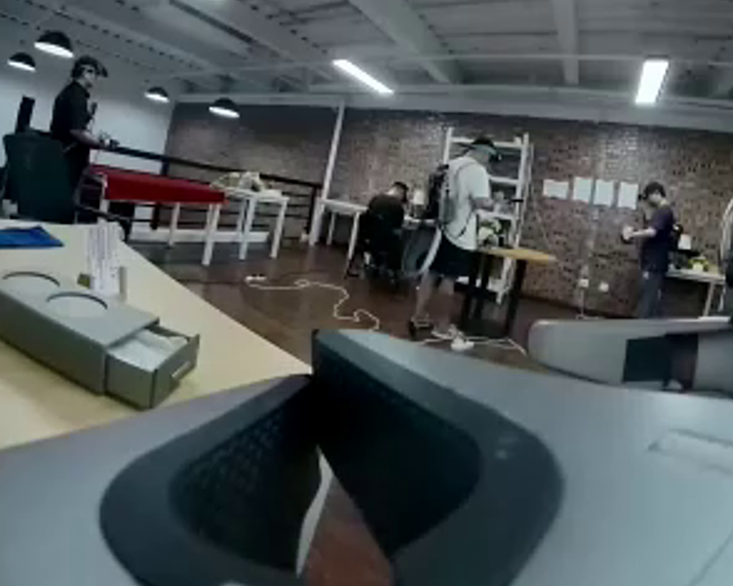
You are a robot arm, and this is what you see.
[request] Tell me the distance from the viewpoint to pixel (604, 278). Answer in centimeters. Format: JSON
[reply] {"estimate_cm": 442.6}
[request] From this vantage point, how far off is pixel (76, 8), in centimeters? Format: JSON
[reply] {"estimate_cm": 294.1}
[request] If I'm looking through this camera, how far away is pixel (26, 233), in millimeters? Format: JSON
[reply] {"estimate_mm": 707}
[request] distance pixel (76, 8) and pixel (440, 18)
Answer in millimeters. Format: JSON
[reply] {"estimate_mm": 4650}
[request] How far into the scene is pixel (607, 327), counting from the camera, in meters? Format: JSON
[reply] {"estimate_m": 0.168}
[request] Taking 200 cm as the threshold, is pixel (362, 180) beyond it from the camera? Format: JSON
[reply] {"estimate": true}
